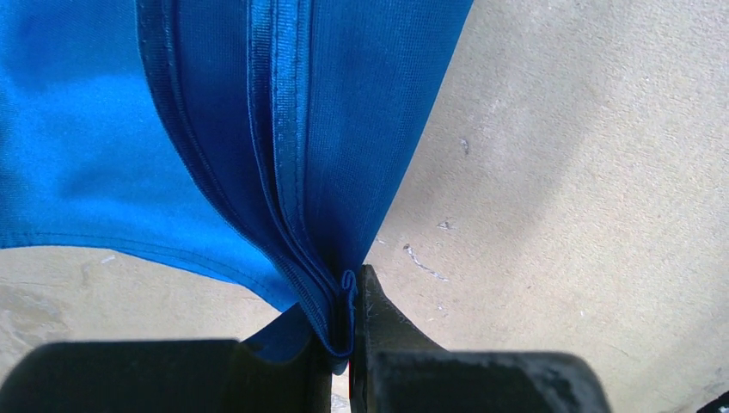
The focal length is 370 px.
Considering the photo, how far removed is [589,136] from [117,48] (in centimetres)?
16.5

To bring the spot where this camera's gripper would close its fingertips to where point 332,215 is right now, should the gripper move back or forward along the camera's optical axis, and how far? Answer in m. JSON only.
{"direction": "back", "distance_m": 0.033}

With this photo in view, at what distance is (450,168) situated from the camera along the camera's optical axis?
0.14 meters

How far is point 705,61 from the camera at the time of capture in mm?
123

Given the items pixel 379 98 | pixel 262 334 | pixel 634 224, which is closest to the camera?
pixel 262 334

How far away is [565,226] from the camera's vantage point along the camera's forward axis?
6.39 inches

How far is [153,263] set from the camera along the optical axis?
17.2 cm

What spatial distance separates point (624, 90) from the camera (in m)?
0.13

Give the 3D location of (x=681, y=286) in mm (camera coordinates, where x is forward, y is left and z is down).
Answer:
(185, -158, 38)

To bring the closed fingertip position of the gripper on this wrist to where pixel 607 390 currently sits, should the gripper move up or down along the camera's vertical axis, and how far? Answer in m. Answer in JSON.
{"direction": "down", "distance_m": 0.093}

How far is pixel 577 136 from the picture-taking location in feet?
0.45

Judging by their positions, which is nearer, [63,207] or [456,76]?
[456,76]

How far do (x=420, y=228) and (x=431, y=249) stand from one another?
14 millimetres

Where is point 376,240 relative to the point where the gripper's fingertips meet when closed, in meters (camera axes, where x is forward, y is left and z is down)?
(0.017, -0.011, -0.011)

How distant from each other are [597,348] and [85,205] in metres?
0.27

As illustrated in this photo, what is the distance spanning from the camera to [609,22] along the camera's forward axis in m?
0.12

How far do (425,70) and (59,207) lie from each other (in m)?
0.15

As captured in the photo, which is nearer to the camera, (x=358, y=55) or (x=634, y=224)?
(x=358, y=55)

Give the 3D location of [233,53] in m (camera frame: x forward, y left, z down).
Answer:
(0.101, 0.038, -0.043)

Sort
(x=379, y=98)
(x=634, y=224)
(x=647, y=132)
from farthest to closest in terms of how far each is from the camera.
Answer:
(x=634, y=224) → (x=647, y=132) → (x=379, y=98)

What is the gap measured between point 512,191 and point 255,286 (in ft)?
0.39

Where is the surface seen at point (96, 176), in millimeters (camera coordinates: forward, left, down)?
(141, 105, -13)

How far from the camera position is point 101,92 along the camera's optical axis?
123 millimetres

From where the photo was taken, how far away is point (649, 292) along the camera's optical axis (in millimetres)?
187

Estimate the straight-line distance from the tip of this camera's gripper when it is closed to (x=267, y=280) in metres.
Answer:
0.04

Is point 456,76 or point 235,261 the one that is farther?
point 235,261

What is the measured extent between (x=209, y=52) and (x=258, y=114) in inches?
0.84
